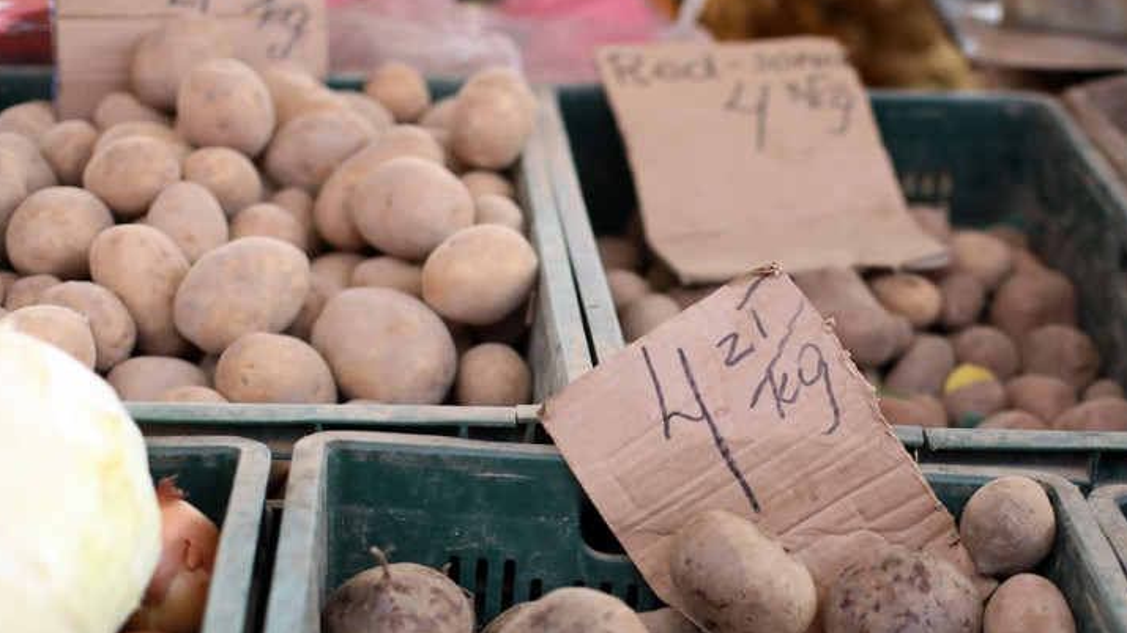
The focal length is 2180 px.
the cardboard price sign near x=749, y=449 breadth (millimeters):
151
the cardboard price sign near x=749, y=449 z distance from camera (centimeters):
102.9
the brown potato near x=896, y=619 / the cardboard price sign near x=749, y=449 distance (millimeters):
113
